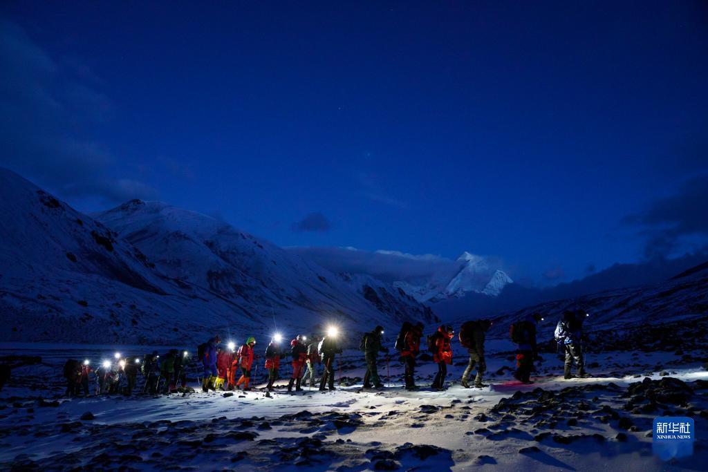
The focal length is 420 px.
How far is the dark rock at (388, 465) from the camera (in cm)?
562.1
